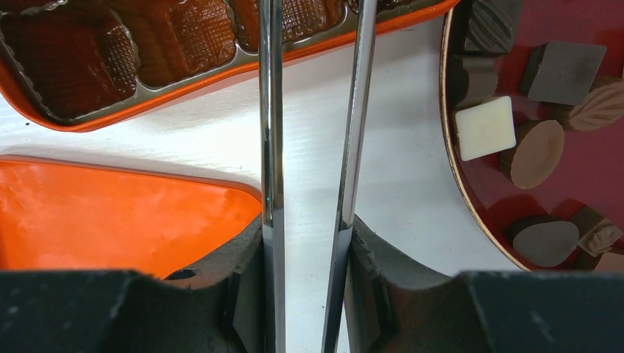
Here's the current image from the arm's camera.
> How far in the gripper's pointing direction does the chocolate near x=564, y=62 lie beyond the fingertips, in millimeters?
approximately 52 millimeters
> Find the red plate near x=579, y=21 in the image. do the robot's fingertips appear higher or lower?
lower
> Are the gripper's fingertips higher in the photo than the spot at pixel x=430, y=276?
yes
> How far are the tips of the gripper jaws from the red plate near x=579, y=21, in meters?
approximately 0.160 meters
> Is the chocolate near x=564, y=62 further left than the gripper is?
no
